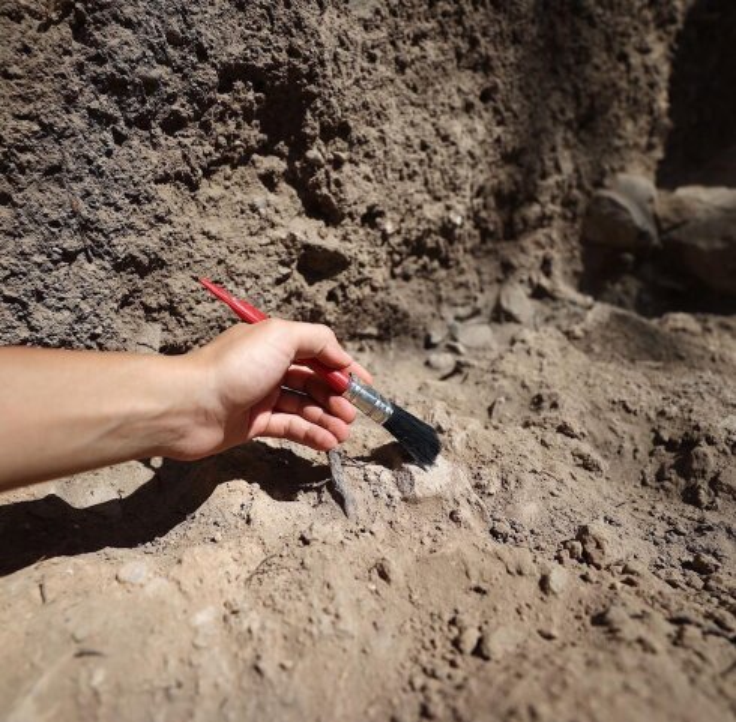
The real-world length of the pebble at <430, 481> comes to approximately 4.4 centimetres.
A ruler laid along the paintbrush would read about 19.2 centimetres.
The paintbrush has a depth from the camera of 60.1 centimetres.
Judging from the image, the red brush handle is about 11.9 centimetres long.
